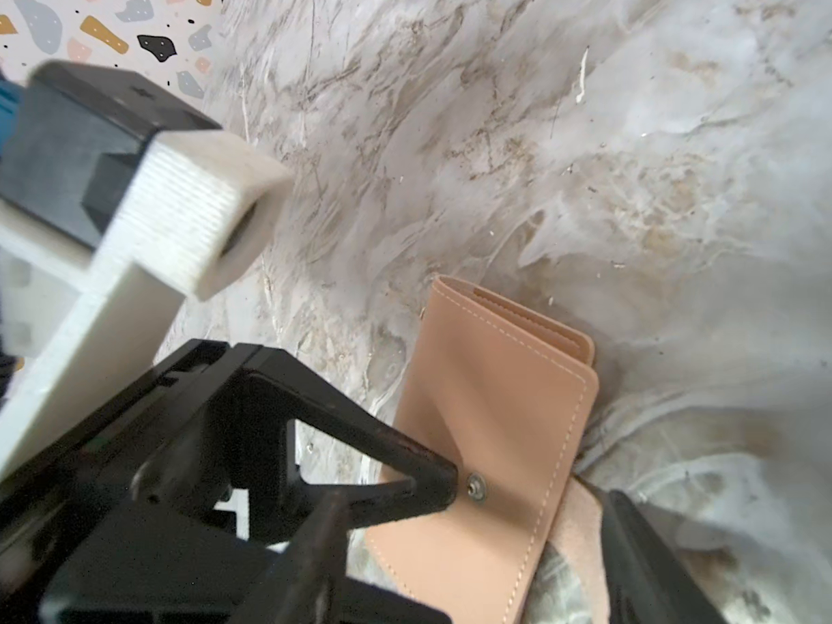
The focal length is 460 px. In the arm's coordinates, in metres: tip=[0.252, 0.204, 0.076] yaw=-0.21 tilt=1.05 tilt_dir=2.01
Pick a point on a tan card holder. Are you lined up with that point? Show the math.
Tan card holder: pixel (499, 394)
Going straight down, the gripper lands at: (620, 482)
Error right in the image ≈ -0.036 m
Error up in the image ≈ 0.024 m
Image right, in the arm's axes = (cos(yaw), sin(yaw)) = (cos(-0.21), sin(-0.21)) = (0.978, -0.208)
Image up, in the arm's axes = (-sin(yaw), cos(yaw)) = (0.208, 0.978)
Move = error right * image right + error up * image up = -0.036 * (0.978, -0.208) + 0.024 * (0.208, 0.978) = (-0.030, 0.031) m
Goal = tip + move = (0.252, 0.204) + (-0.030, 0.031) = (0.222, 0.235) m
Distance to move = sqrt((-0.030)^2 + 0.031^2) = 0.043 m
Lined up (within 0.02 m)? 0.043 >= 0.02, so no
